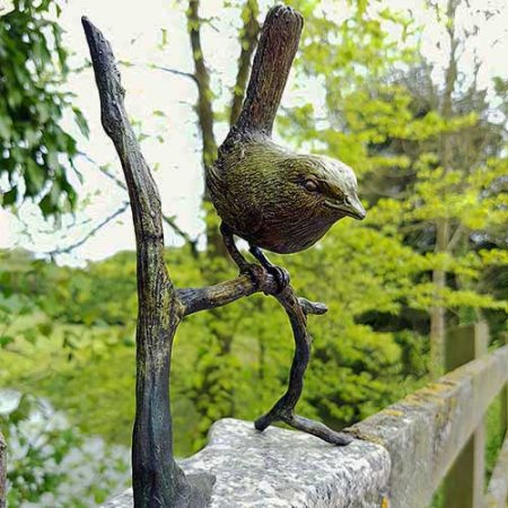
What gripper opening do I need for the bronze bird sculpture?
I'd put it at 80 mm.
